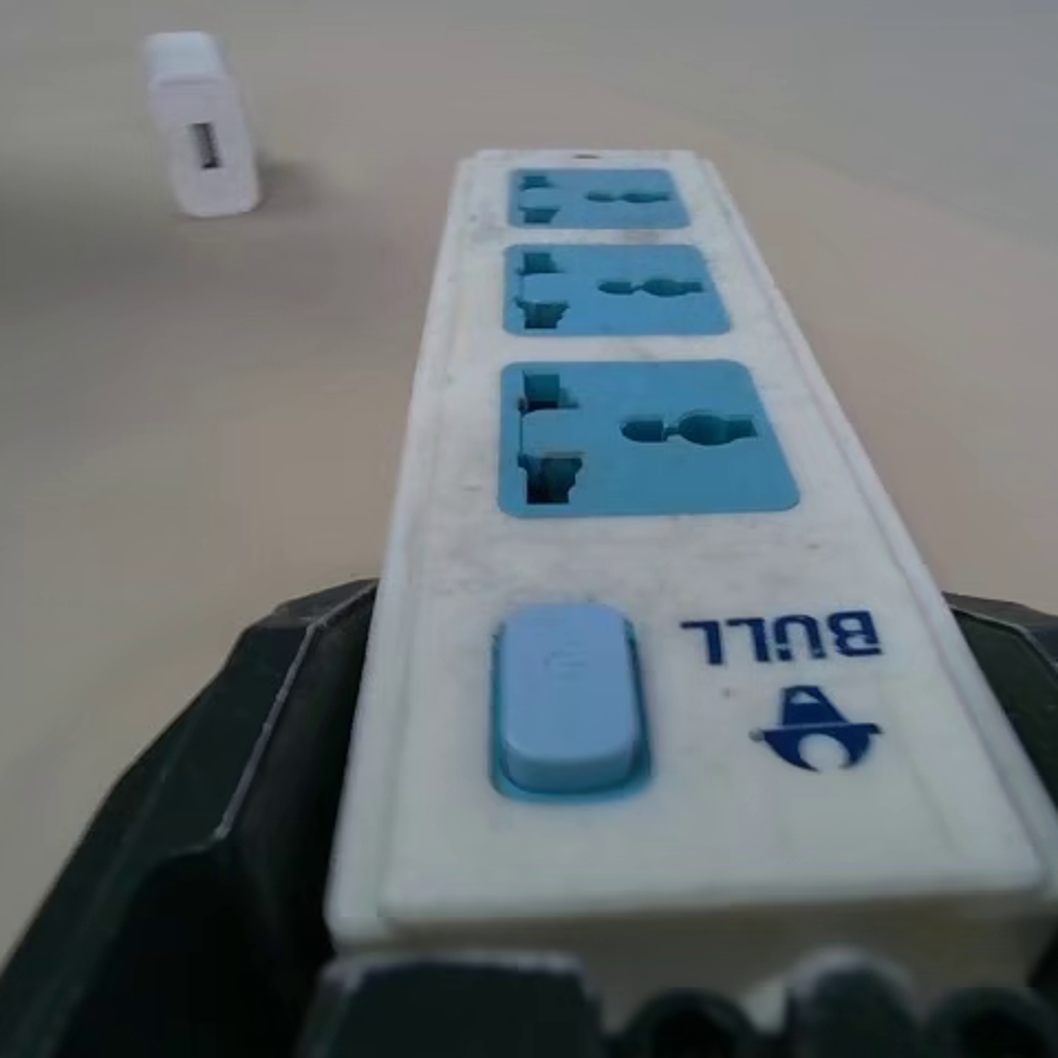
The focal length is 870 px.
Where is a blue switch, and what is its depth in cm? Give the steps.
Pixel: (567, 704)
Endpoints: (559, 605), (571, 794)
Apparent size = √((571 − 559)² + (794 − 605)²) = 189 px
True size ≈ 1.5 cm
Distance from the camera = focal length × true size ÷ apparent size = 870 × 1.5 ÷ 189 = 6.9 cm
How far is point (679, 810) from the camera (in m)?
0.063
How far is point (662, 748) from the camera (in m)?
0.066
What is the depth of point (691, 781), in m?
0.064
